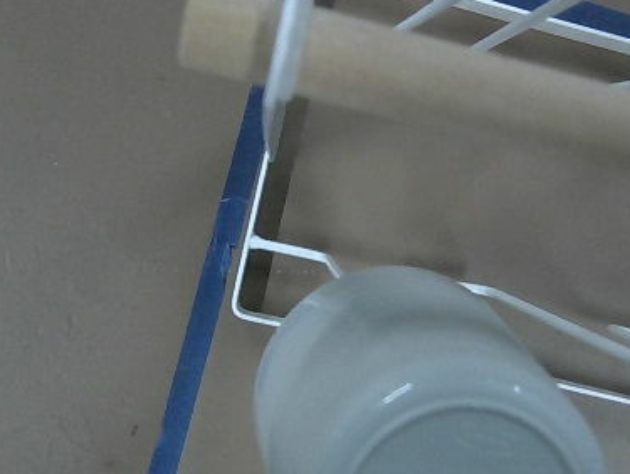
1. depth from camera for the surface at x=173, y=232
~28.4 cm
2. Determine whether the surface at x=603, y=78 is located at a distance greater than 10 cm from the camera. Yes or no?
yes
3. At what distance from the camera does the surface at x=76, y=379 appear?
~28.5 cm
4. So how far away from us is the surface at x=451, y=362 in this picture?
~13.2 cm
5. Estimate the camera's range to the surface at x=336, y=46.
~11.1 cm
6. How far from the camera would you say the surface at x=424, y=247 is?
~28.8 cm
